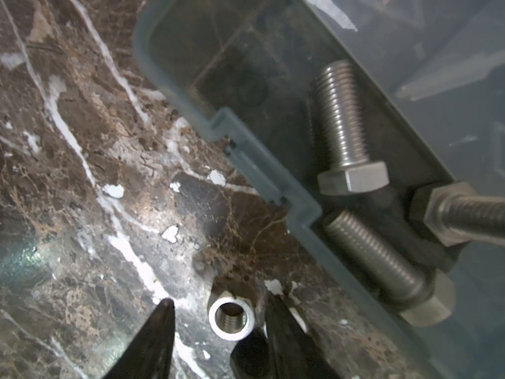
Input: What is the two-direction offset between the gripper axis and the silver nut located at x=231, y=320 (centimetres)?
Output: 0.7 cm to the right, 2.6 cm down.
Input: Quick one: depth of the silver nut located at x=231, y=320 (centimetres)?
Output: 11.7 cm.
